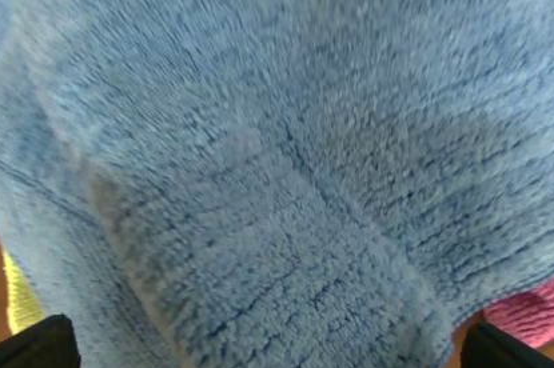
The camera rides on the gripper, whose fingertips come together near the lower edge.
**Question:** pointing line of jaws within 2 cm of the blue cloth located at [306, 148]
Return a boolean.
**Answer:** False

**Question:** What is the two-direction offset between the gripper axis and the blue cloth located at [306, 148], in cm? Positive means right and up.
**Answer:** 1.0, 3.6

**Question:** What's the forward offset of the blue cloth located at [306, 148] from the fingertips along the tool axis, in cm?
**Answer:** 3.5

